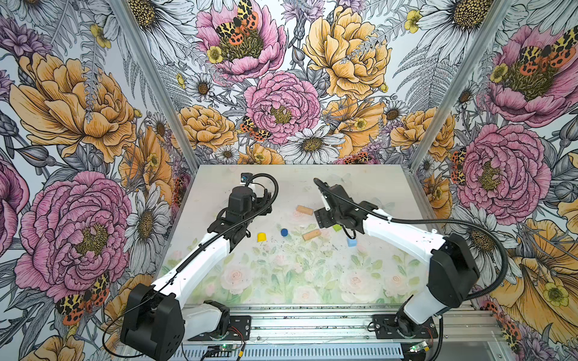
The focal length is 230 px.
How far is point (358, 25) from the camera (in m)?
0.79
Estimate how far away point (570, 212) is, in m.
0.57
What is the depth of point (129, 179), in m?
0.77
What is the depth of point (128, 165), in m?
0.76
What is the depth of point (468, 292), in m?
0.46
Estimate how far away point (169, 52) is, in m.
0.83
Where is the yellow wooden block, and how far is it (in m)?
(261, 236), 0.959 m
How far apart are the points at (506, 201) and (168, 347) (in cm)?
99.7
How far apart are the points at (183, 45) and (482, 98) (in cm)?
109.2
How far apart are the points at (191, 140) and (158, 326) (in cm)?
91.5
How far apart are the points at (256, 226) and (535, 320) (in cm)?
94.5
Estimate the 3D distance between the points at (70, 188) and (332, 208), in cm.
68.7
